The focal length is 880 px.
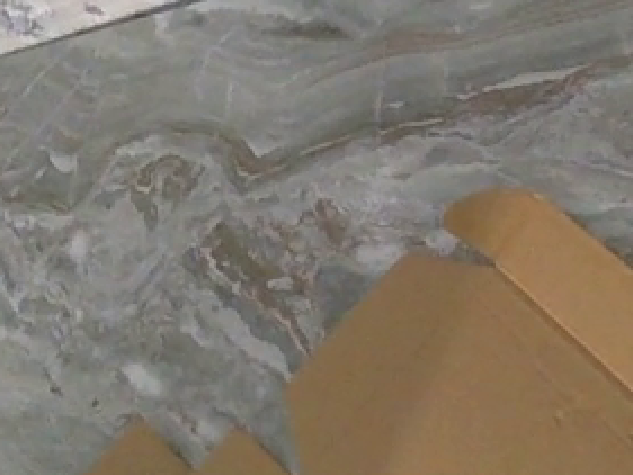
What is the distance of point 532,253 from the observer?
0.402 m

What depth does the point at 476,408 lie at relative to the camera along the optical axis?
391 mm

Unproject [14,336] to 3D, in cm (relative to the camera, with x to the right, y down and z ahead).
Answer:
(-18.4, 6.1, 56.8)

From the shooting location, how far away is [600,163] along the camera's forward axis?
40.1cm

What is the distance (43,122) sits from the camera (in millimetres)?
633

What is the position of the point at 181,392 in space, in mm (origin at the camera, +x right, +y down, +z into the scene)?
(-71, 83, 483)

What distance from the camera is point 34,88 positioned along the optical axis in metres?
0.652

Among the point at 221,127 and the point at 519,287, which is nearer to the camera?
the point at 519,287

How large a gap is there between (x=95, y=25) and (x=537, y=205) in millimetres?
372

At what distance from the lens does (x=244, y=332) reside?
0.475 meters

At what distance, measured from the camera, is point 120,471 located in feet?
1.590

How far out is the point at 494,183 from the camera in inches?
16.79

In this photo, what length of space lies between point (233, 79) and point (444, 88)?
0.483ft

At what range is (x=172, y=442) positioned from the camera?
47.5cm

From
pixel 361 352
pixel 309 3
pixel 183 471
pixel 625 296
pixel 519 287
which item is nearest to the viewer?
pixel 625 296

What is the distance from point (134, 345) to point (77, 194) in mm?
124

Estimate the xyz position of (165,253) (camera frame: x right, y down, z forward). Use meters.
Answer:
(-0.086, 0.009, 0.526)

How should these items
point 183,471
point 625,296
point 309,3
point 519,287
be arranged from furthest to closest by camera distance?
point 309,3 → point 183,471 → point 519,287 → point 625,296

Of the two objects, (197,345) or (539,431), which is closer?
(539,431)

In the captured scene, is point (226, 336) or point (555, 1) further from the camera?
point (226, 336)

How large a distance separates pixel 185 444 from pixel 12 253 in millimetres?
206

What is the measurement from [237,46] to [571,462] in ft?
1.086

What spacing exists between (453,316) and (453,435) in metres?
0.056
